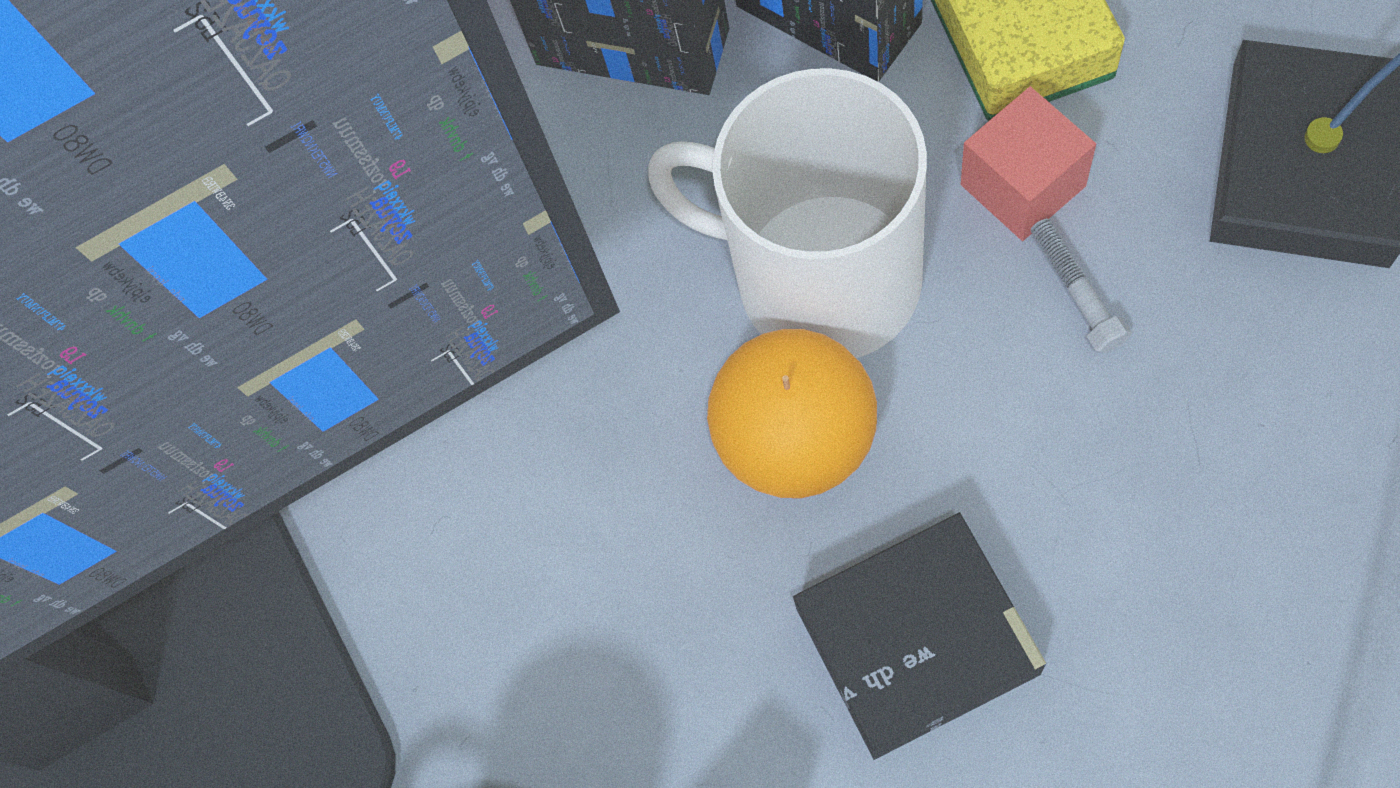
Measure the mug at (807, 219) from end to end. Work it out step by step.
Actual size ~ 9.6 cm
Edges: (736, 274), (921, 133)
Size in the image = sqrt((921 - 736)**2 + (274 - 133)**2) = 233 px
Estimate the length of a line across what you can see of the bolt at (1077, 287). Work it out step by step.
Actual size ~ 6.8 cm
Edges: (1035, 223), (1117, 346)
Size in the image = sqrt((1117 - 1035)**2 + (346 - 223)**2) = 148 px
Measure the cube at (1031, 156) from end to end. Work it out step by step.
Actual size ~ 5.3 cm
Edges: (985, 207), (1066, 119)
Size in the image = sqrt((1066 - 985)**2 + (207 - 119)**2) = 120 px
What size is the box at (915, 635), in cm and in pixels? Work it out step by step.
Actual size ~ 7.8 cm
Edges: (832, 679), (1004, 590)
Size in the image = sqrt((1004 - 832)**2 + (679 - 590)**2) = 194 px
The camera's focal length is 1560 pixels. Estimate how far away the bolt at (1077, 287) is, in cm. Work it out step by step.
Distance from the camera = focal length * actual size / size in the image = 1560 * 6.8 / 148 = 71.7 cm
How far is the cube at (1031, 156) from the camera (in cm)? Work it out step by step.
Distance from the camera = focal length * actual size / size in the image = 1560 * 5.3 / 120 = 68.9 cm
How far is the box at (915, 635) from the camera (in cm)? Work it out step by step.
Distance from the camera = focal length * actual size / size in the image = 1560 * 7.8 / 194 = 62.7 cm
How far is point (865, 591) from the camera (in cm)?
63.6
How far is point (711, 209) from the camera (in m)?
0.736
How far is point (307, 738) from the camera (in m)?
0.663
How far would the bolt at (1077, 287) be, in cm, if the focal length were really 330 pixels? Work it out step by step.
Distance from the camera = focal length * actual size / size in the image = 330 * 6.8 / 148 = 15.2 cm
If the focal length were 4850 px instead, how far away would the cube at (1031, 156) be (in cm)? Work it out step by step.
Distance from the camera = focal length * actual size / size in the image = 4850 * 5.3 / 120 = 214.2 cm
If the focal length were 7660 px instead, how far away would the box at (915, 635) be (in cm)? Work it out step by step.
Distance from the camera = focal length * actual size / size in the image = 7660 * 7.8 / 194 = 308.0 cm
